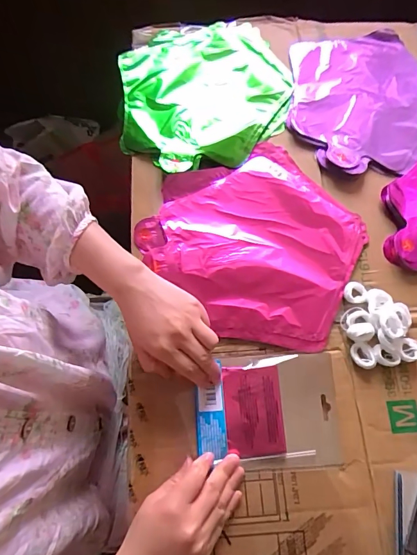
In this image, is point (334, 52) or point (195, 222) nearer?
point (195, 222)

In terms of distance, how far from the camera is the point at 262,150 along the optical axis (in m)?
0.537

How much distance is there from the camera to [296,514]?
0.396 metres

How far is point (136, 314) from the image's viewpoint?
0.405 meters

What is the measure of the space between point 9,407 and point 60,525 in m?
0.173

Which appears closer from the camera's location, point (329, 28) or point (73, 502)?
point (73, 502)

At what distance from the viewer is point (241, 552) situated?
387 mm

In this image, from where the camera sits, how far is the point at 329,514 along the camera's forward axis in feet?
1.293

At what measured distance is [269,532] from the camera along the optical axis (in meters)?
0.393

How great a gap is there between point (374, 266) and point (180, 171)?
27.2 centimetres

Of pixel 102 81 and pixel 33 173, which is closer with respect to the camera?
pixel 33 173

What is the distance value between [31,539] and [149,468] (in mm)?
120

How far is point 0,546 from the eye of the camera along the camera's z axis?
0.958 feet

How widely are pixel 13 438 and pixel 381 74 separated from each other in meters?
0.657

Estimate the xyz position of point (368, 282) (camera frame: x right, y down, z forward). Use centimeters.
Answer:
(19.6, 0.6, 48.0)

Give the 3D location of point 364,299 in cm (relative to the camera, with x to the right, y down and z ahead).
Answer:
(18.4, 2.6, 46.3)

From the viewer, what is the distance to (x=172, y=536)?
0.339 m

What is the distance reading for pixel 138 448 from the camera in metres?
0.418

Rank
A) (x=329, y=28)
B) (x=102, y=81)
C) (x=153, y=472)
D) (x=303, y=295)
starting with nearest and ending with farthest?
(x=153, y=472), (x=303, y=295), (x=329, y=28), (x=102, y=81)

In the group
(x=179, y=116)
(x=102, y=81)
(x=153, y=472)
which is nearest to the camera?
(x=153, y=472)

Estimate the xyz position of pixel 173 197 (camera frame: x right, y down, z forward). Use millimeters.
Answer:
(-45, -103, 499)

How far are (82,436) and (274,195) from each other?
1.234 ft

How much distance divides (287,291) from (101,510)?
0.354 metres
